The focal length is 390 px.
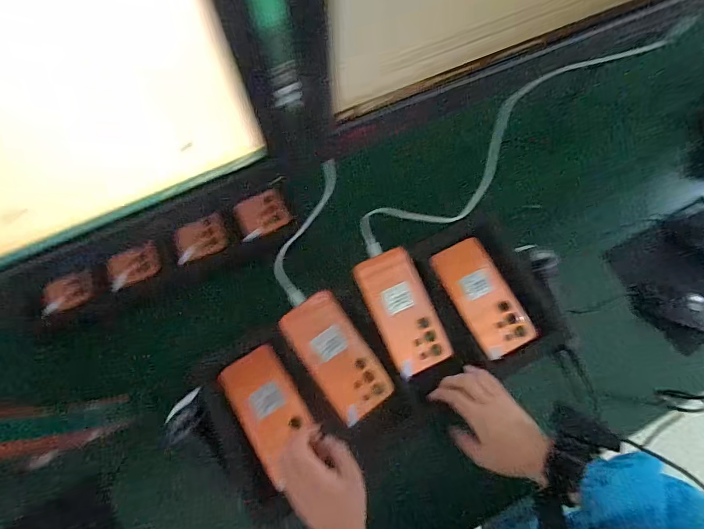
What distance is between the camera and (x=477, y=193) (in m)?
0.503

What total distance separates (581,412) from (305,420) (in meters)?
0.418

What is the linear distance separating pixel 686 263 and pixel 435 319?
1.543 feet

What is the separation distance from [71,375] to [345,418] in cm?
43.2

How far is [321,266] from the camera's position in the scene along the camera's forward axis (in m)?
0.549

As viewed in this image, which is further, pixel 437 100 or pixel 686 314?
pixel 686 314

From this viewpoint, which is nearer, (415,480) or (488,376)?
(488,376)

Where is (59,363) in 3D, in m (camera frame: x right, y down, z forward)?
(-0.446, 0.151, 0.598)

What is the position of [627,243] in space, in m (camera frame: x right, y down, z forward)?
(0.487, -0.036, 0.694)

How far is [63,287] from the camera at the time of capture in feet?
2.077

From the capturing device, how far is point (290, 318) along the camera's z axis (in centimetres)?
53.4

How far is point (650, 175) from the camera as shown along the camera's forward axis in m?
0.694

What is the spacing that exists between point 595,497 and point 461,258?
0.319m

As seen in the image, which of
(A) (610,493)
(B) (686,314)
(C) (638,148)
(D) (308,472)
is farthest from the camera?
(C) (638,148)

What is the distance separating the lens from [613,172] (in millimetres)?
697

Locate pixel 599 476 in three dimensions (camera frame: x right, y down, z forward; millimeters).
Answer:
(247, 212, 392)

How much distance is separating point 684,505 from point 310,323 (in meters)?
0.418

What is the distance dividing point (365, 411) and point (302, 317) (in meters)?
0.150

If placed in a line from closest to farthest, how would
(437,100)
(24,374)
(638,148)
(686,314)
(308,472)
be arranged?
(308,472) → (437,100) → (24,374) → (686,314) → (638,148)

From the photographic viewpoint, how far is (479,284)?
578 mm

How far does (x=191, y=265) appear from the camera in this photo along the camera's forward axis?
687mm

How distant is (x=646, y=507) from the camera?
35.6 cm

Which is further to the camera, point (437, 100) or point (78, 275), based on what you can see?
point (78, 275)
